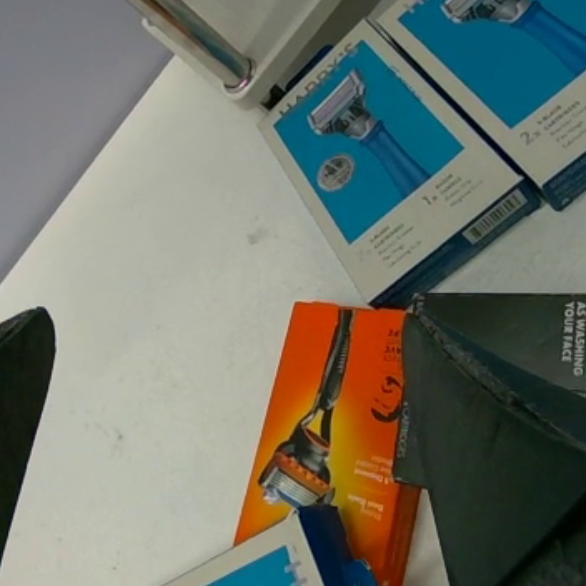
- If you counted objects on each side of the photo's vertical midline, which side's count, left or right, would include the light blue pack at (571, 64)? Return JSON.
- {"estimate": "right"}
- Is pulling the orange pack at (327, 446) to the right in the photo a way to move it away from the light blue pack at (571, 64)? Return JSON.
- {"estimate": "no"}
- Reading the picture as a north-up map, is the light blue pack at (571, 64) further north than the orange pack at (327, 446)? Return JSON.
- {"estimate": "yes"}
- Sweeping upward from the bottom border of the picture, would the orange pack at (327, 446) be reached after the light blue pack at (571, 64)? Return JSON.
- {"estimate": "no"}
